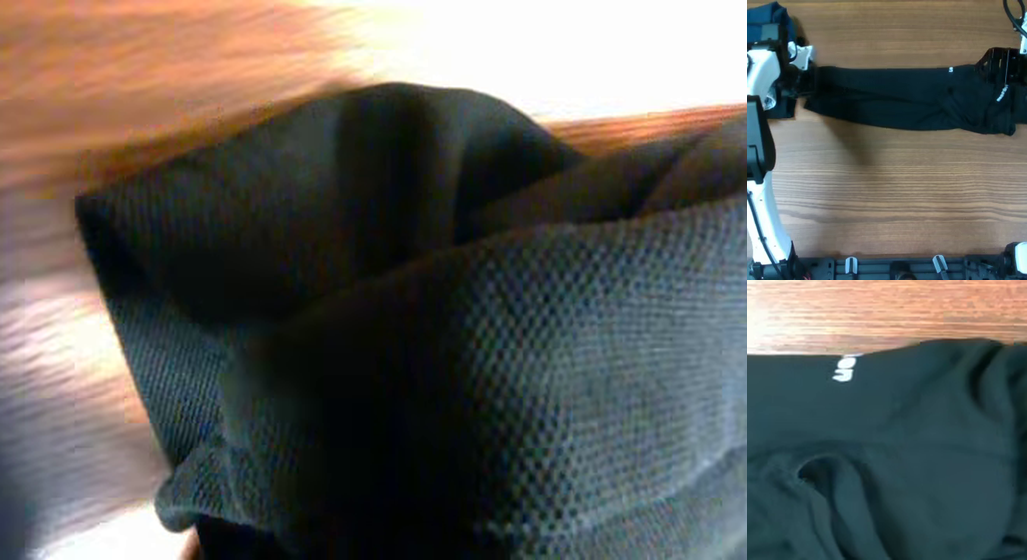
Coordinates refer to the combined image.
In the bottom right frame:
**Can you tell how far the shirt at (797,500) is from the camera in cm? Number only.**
31.2

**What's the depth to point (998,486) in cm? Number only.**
28.2

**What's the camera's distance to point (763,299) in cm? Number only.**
35.8

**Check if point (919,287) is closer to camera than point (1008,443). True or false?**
false

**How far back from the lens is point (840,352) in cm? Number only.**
33.8

